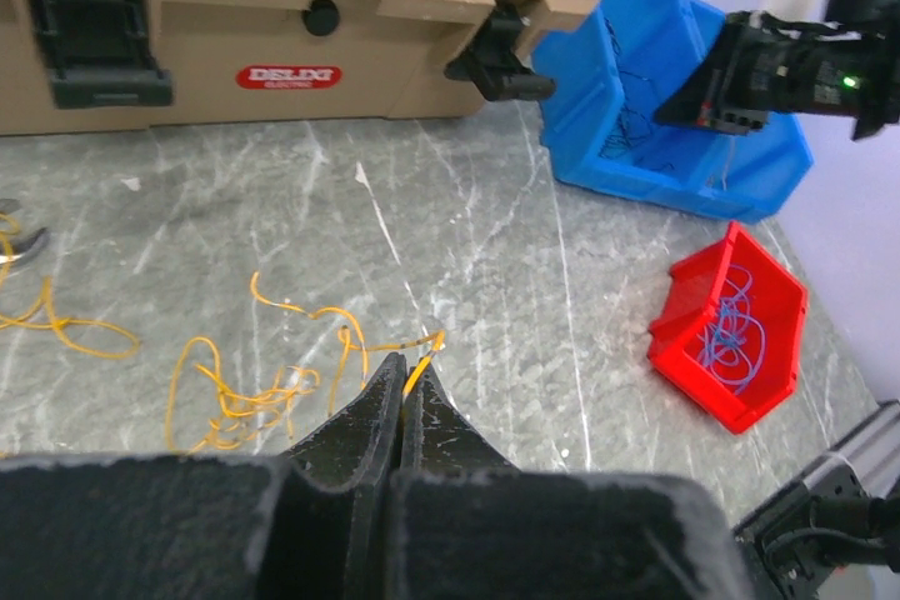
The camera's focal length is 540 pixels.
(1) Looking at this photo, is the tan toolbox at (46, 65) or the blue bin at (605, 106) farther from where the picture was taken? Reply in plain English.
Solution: Of the tan toolbox at (46, 65) and the blue bin at (605, 106), the one farther from the camera is the blue bin.
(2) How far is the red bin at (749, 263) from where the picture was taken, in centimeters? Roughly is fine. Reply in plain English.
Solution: From where the picture was taken, the red bin at (749, 263) is about 57 cm away.
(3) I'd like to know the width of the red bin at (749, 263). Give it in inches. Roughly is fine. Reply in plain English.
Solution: From the image, the width of the red bin at (749, 263) is estimated at 7 in.
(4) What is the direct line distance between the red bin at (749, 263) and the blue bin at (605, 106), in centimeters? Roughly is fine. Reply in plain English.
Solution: In the real scene, the red bin at (749, 263) and the blue bin at (605, 106) are separated by 24 cm, point to point.
